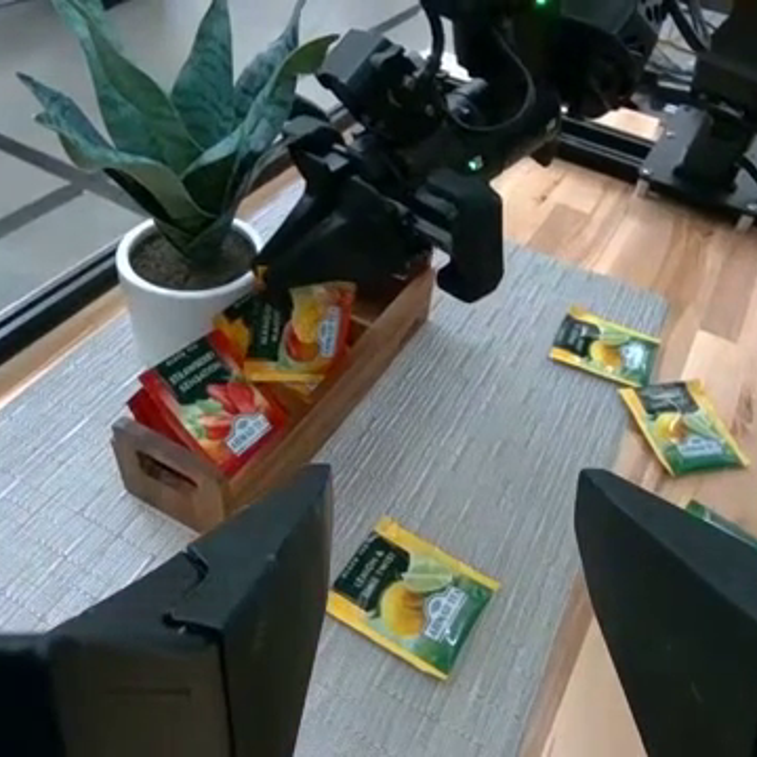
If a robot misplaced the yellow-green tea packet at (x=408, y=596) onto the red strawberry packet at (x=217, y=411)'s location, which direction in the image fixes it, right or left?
right

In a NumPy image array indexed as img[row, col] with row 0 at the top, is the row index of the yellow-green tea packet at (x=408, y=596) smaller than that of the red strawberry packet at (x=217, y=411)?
no

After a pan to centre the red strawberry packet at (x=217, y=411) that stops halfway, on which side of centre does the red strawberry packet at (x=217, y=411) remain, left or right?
left

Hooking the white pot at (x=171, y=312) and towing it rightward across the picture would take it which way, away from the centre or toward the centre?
toward the centre

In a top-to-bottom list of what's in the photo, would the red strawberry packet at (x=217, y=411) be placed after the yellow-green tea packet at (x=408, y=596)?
no

